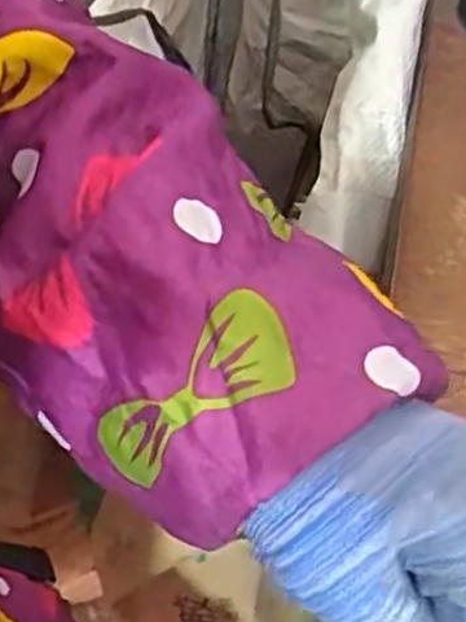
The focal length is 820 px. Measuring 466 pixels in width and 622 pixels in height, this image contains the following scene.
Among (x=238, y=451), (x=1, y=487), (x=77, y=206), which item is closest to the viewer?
(x=238, y=451)

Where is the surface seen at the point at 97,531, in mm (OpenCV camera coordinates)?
(-96, 158, 591)

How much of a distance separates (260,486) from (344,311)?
58 millimetres

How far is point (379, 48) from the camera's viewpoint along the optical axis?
1.637 feet

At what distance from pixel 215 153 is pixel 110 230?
4.5cm

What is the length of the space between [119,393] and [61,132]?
0.082m

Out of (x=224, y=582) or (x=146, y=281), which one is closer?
(x=146, y=281)

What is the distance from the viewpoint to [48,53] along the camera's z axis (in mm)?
253

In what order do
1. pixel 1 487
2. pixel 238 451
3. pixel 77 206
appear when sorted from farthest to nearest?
pixel 1 487
pixel 77 206
pixel 238 451

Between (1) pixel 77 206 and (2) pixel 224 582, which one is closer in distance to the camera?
(1) pixel 77 206

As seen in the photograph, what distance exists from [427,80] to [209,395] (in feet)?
1.220

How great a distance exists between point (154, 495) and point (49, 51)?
13.6 centimetres

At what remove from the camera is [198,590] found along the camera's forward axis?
25.30 inches

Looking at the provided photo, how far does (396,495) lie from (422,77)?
0.383 m

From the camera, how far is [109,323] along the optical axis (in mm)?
236

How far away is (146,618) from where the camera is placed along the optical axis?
0.674 meters

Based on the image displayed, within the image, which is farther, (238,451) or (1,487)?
(1,487)

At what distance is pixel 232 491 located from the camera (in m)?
0.212

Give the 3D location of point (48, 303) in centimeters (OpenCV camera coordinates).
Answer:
(-5.3, -0.2, 24.3)

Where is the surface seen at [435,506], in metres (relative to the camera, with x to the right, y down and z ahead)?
(0.049, 0.048, 0.197)

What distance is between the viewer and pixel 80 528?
0.632 meters

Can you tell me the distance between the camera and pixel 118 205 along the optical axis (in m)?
0.242

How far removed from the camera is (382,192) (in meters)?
0.485
